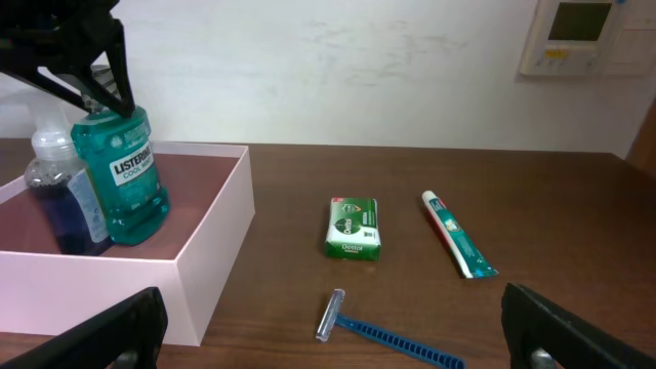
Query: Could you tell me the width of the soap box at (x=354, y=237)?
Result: 2.0 inches
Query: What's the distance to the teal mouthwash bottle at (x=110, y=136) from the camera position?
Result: 11.6 inches
